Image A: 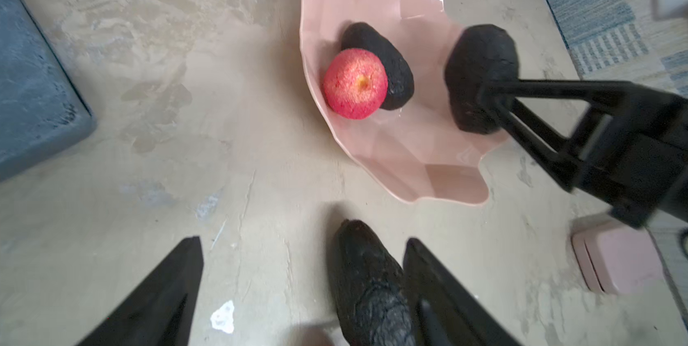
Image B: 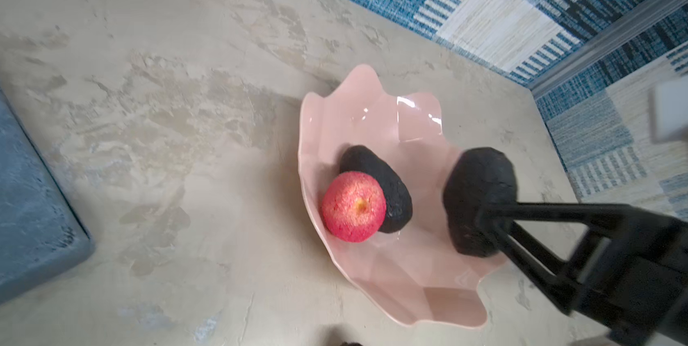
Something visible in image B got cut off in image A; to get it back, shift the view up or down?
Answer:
up
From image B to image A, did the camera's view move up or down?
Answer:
down
